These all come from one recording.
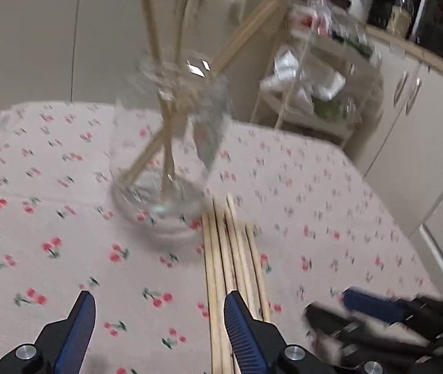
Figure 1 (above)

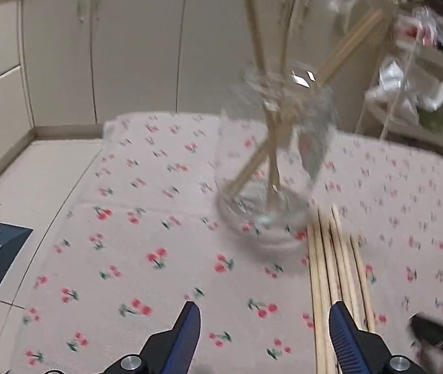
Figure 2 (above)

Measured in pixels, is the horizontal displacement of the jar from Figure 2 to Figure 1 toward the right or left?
left

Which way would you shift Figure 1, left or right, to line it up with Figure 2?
right

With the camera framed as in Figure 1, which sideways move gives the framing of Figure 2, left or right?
left

